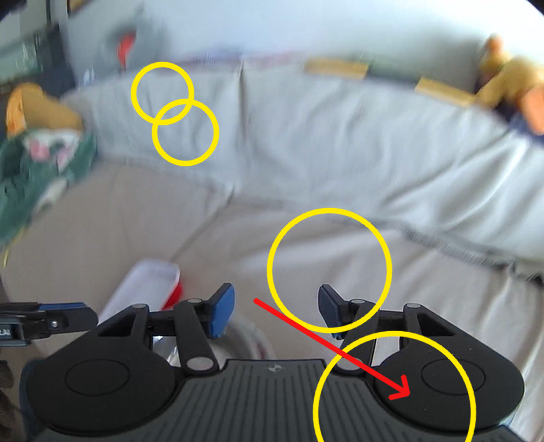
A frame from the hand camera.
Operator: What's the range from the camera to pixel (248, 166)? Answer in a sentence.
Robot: Measured from the camera, pixel (248, 166) is 58.1 cm away.
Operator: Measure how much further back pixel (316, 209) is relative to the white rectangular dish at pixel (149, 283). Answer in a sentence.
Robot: Along the viewing axis, pixel (316, 209) lies beyond the white rectangular dish at pixel (149, 283) by 10.5 cm.
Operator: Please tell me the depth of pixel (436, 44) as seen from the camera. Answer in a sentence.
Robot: Measured from the camera, pixel (436, 44) is 40.7 cm away.
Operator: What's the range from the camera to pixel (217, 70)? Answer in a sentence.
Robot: Along the camera's viewing axis, pixel (217, 70) is 47.9 cm out.
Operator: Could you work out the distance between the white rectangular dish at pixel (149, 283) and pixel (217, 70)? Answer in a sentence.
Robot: The distance of the white rectangular dish at pixel (149, 283) from pixel (217, 70) is about 46.4 cm.
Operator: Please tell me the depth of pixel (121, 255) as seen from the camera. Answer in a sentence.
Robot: The camera is separated from pixel (121, 255) by 43.4 cm.
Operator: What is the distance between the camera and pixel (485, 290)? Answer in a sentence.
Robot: The camera depth at pixel (485, 290) is 33.3 cm.
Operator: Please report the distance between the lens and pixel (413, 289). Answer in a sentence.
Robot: The camera depth at pixel (413, 289) is 35.3 cm.
